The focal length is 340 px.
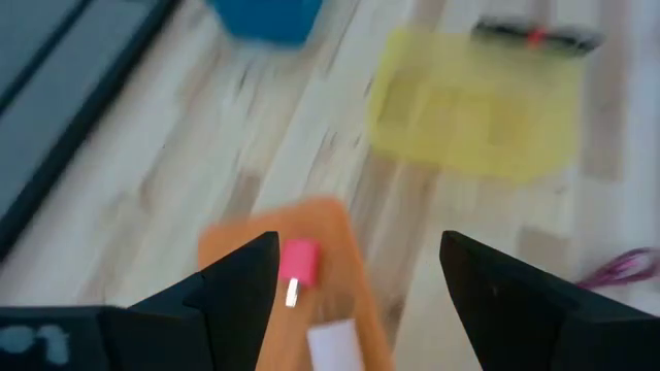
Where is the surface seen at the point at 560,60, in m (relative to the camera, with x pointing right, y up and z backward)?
(0.265, 0.150, -0.384)

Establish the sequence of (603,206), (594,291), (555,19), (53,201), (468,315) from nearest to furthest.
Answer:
(468,315)
(594,291)
(603,206)
(53,201)
(555,19)

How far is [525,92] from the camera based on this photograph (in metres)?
0.382

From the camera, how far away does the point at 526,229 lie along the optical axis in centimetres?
32.9

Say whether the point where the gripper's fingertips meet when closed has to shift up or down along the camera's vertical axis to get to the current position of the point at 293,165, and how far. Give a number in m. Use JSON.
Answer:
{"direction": "up", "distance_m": 0.045}

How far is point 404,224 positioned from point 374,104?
0.456ft

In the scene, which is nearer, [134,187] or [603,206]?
[603,206]

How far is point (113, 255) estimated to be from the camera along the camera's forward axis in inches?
13.55

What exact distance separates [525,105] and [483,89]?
0.165 ft

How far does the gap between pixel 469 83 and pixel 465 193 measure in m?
0.137

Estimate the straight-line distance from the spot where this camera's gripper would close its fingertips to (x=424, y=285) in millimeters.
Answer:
231

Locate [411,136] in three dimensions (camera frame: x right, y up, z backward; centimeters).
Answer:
(8.8, 5.8, -37.0)

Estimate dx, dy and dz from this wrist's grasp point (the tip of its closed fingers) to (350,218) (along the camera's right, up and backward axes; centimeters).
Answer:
(0.8, -1.1, -23.4)

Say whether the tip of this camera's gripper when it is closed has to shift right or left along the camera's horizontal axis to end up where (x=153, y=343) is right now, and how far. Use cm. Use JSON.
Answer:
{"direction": "left", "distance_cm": 3.4}

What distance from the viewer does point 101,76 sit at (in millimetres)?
417

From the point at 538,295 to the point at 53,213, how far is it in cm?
46.1

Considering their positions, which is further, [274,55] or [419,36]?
[274,55]

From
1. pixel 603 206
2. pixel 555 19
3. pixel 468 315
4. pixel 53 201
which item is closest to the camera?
pixel 468 315

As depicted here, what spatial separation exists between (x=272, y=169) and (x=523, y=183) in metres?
0.266

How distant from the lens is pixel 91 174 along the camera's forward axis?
380mm

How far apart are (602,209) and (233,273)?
390mm

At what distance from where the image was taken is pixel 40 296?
333mm

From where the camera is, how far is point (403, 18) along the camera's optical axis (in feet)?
1.444

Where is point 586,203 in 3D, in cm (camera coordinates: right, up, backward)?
(25.7, -1.4, -33.5)

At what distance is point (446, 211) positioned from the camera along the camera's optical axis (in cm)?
34.0

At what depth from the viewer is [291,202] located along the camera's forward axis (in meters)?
0.354

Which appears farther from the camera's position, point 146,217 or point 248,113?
point 248,113
